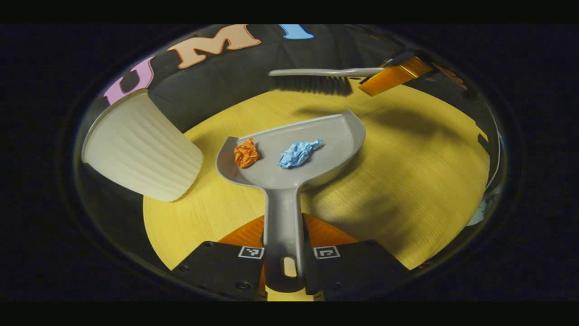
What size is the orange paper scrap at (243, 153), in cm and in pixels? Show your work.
Actual size ≈ 3.8 cm
Opposite edges: (234, 157), (256, 149)
Size in pixels = √((256 − 234)² + (157 − 149)²) = 23 px
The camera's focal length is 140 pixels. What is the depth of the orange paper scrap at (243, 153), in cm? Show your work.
Distance = focal length × actual size / size in pixels = 140 × 3.8 / 23 = 23.1 cm
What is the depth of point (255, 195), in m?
0.20
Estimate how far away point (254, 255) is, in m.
0.07
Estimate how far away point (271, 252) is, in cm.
8.5
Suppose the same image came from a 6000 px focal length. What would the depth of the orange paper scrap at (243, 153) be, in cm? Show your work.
Distance = focal length × actual size / size in pixels = 6000 × 3.8 / 23 = 991.3 cm
